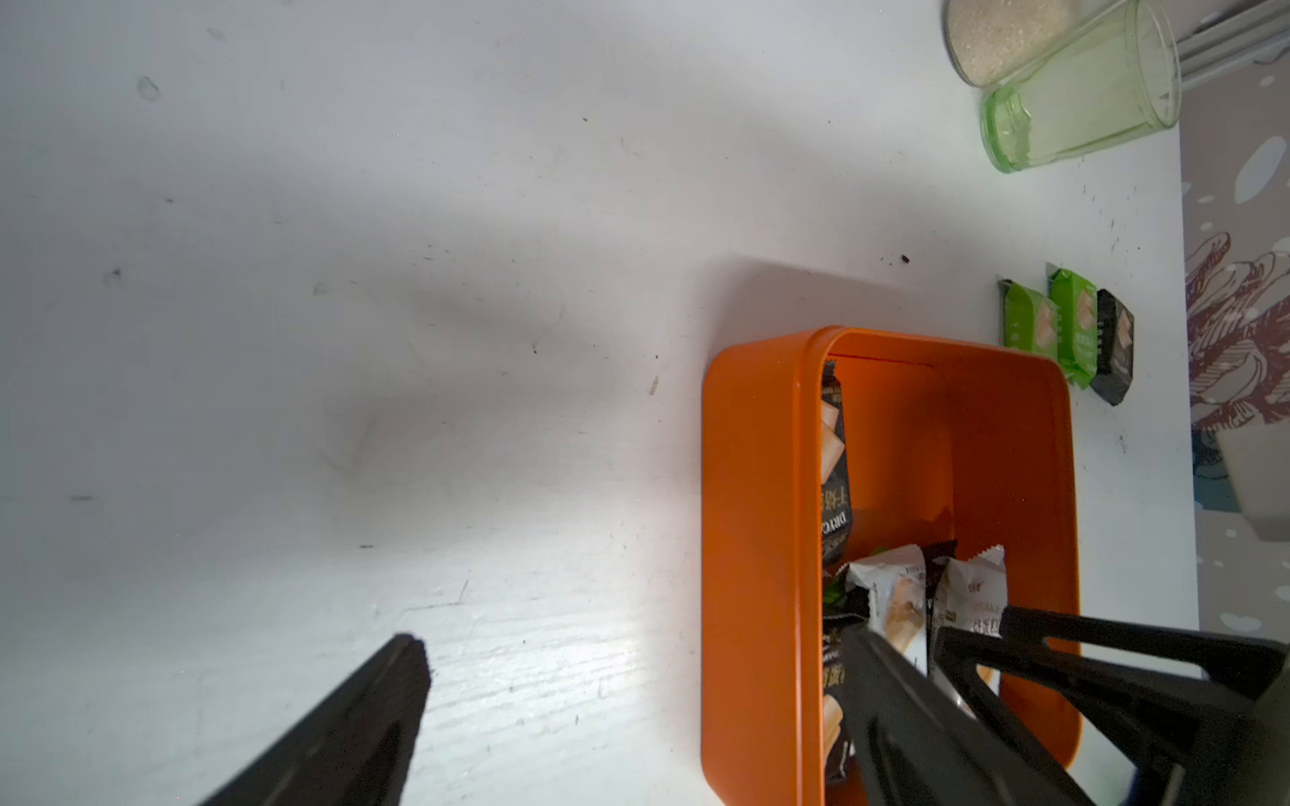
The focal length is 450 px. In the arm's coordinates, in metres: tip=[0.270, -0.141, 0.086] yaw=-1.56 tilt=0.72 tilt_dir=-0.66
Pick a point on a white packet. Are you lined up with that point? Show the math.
White packet: pixel (893, 572)
Going straight down, the gripper lands at: (536, 561)
Gap right in the image: about 0.149 m
Gap up in the image: about -0.015 m
Image right, in the arm's axes = (cos(yaw), sin(yaw)) = (cos(-1.56), sin(-1.56)) = (0.011, -1.000)
Image up, in the arm's axes = (-sin(yaw), cos(yaw)) = (1.000, 0.011)
Move = gap right * image right + gap up * image up = 0.149 * (0.011, -1.000) + (-0.015) * (1.000, 0.011) = (-0.013, -0.149) m
Target = tip + move = (0.270, -0.141) + (-0.013, -0.149) = (0.257, -0.290) m
Length of the move = sqrt((-0.013)^2 + (-0.149)^2) = 0.150 m
Lined up (within 0.02 m)? 0.150 >= 0.02, so no
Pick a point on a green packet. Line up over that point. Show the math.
Green packet: pixel (1072, 292)
Going straight down, the gripper lands at: (536, 561)
Gap right in the image: about 0.400 m
Gap up in the image: about 0.140 m
Image right, in the arm's axes = (cos(yaw), sin(yaw)) = (cos(-1.56), sin(-1.56)) = (0.011, -1.000)
Image up, in the arm's axes = (-sin(yaw), cos(yaw)) = (1.000, 0.011)
Move = gap right * image right + gap up * image up = 0.400 * (0.011, -1.000) + 0.140 * (1.000, 0.011) = (0.144, -0.398) m
Target = tip + move = (0.270, -0.141) + (0.144, -0.398) = (0.414, -0.539) m
Length of the move = sqrt(0.144^2 + (-0.398)^2) = 0.423 m
Lined up already (within 0.02 m)? 0.423 >= 0.02, so no
